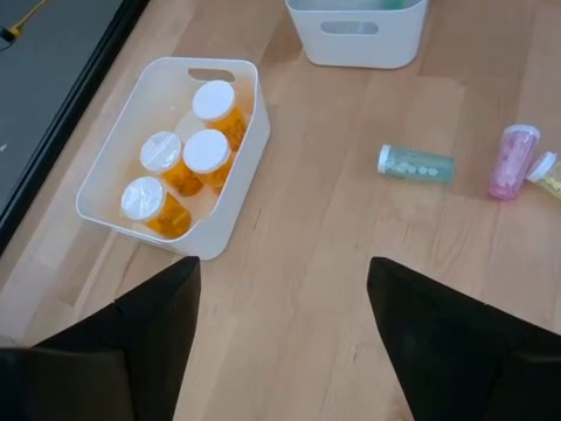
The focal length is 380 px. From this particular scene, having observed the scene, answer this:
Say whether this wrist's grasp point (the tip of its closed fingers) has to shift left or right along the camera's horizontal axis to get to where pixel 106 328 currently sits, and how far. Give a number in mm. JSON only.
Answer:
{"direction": "left", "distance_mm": 31}

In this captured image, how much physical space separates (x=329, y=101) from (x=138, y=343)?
41.1cm

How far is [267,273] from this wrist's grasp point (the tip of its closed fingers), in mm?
265

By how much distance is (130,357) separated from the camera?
6.0 centimetres

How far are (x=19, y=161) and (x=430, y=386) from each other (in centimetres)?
222.9

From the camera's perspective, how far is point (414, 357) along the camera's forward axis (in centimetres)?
8.4

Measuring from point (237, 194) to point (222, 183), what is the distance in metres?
0.019

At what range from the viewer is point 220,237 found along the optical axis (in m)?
0.373

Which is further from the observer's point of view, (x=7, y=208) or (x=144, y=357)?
(x=7, y=208)

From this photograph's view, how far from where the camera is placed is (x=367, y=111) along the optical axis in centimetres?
42.1

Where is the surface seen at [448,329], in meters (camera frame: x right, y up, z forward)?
(0.030, -0.022, 0.071)

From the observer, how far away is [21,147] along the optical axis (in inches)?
72.91

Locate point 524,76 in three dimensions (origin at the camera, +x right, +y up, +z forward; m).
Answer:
(0.240, 0.133, 0.396)

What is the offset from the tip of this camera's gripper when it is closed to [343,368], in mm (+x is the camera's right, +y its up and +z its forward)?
(51, -113, 212)

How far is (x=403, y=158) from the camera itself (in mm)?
368

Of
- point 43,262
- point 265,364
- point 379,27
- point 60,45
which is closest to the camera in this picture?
point 265,364

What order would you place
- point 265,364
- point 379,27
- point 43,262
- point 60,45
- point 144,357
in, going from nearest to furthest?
1. point 144,357
2. point 265,364
3. point 379,27
4. point 43,262
5. point 60,45

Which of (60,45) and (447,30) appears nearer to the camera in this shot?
(447,30)

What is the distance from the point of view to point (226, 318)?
36.0cm

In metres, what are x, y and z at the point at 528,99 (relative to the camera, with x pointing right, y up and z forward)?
(0.238, 0.106, 0.385)

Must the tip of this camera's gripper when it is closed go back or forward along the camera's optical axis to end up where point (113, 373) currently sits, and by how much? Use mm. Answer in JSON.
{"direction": "back", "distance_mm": 55}

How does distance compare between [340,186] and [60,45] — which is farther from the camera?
[60,45]

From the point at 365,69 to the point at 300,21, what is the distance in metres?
0.093

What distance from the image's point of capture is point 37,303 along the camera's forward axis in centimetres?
41.5

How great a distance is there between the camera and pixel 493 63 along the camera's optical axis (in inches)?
16.13

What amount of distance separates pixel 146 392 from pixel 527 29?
1.644 ft

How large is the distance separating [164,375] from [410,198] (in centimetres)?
33.2
